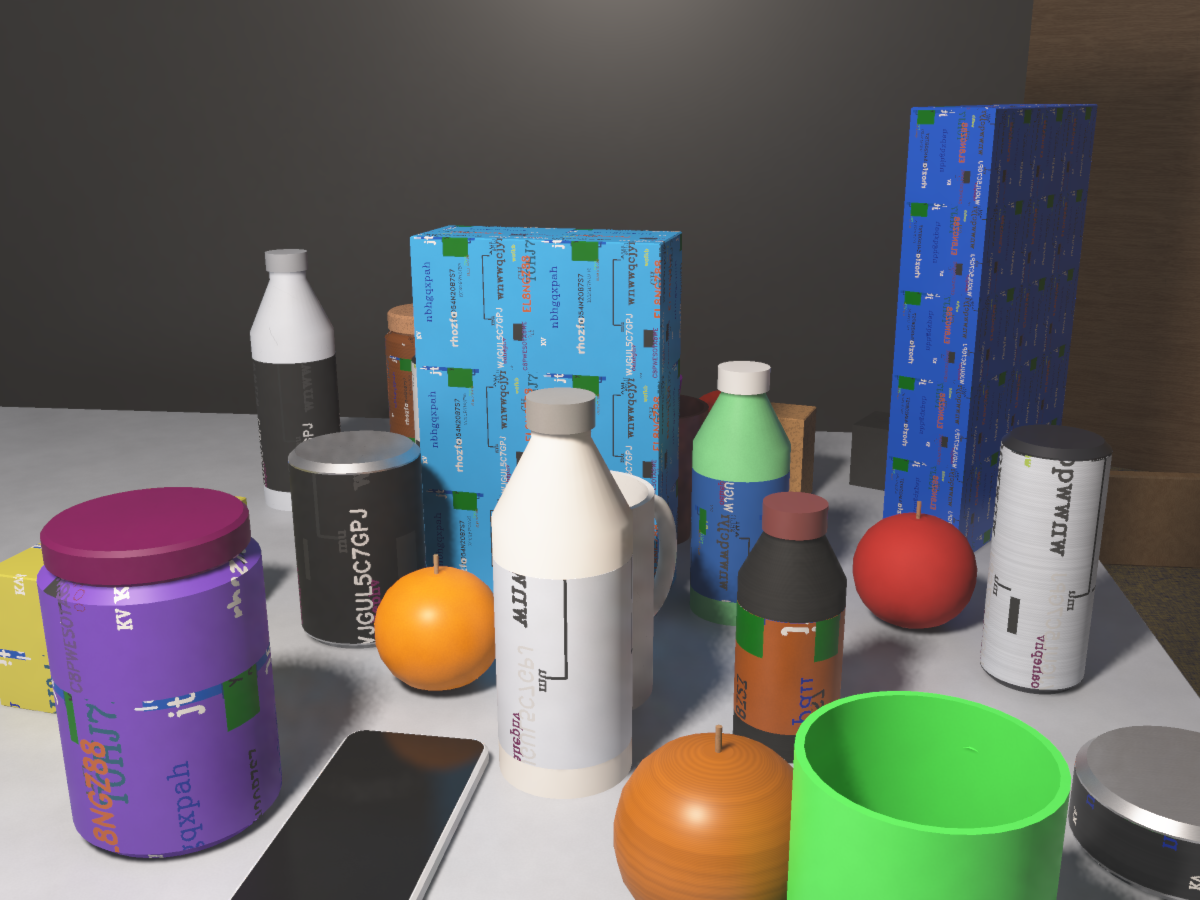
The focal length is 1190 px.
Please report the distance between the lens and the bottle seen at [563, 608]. roughly 50.6 cm
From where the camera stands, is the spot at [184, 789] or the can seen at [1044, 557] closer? the spot at [184, 789]
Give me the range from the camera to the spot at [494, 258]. roughly 67.9 cm
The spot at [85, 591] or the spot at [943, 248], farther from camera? the spot at [943, 248]
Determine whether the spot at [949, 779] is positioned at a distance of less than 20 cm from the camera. no
